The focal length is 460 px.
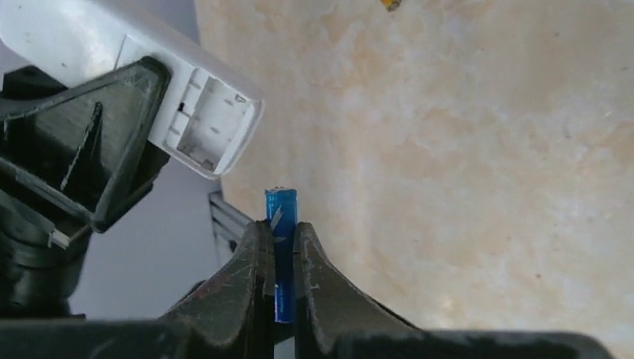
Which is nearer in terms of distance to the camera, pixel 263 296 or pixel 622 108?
pixel 263 296

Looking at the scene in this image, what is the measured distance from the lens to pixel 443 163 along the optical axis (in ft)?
1.018

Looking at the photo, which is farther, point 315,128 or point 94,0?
point 315,128

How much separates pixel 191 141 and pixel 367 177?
7.63 inches

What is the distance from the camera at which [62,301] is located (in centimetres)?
29.8

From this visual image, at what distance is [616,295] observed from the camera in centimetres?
23.5

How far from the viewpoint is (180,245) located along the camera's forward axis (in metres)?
0.750

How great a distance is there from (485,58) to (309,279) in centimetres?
21.6

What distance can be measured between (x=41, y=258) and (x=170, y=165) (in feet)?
1.514

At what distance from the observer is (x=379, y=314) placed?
0.254ft

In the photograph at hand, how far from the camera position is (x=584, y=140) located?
229 mm

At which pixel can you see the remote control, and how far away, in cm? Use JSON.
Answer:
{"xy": [104, 48], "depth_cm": 19.9}

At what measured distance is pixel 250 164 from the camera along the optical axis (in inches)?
23.12

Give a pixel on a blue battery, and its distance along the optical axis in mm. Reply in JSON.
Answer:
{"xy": [281, 220], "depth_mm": 132}

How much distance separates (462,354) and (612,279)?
24.7 centimetres

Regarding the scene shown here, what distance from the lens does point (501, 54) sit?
254 millimetres

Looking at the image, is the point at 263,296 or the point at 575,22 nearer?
the point at 263,296

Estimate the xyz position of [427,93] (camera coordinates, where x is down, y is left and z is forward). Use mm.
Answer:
(-57, -74, 305)

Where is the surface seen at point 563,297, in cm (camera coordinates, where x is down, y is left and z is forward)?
(6.6, -13.8, 26.1)
